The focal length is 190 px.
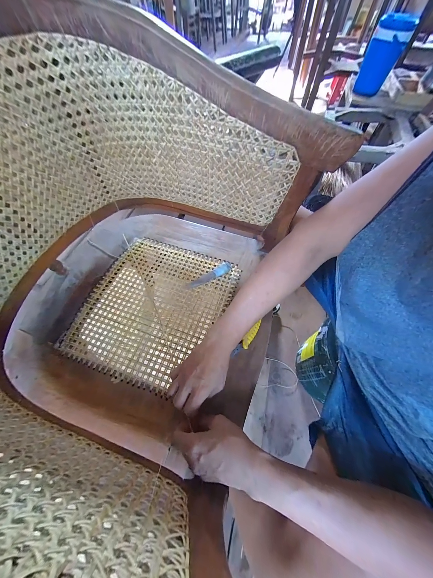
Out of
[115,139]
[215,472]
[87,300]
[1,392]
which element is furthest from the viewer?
[87,300]

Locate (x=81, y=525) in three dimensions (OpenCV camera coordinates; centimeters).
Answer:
(-9.6, 16.8, 13.7)

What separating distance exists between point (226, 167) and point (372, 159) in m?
0.92

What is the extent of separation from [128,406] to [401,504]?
0.40 metres

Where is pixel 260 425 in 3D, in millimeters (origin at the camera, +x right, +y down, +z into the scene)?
(157, 484, 685)

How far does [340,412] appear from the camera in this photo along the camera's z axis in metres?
0.35

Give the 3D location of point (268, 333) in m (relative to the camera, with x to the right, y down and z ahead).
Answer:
(0.115, 0.098, 0.427)

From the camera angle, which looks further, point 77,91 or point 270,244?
point 270,244

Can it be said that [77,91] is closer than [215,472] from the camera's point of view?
No

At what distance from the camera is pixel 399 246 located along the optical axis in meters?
0.21

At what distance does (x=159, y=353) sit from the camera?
409 millimetres

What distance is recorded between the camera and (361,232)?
0.22 metres

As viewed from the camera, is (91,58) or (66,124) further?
(66,124)

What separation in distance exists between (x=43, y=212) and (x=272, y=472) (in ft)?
1.92

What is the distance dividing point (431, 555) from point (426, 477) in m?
0.10

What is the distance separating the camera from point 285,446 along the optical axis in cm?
66.5

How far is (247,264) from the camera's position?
52.1cm

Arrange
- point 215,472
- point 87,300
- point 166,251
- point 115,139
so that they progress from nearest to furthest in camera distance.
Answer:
point 215,472
point 115,139
point 87,300
point 166,251

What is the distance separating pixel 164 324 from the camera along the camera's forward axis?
43.7 centimetres

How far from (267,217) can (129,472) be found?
490 mm

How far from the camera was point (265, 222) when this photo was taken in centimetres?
45.8

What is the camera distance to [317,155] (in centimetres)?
31.9

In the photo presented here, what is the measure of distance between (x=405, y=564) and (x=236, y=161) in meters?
0.56
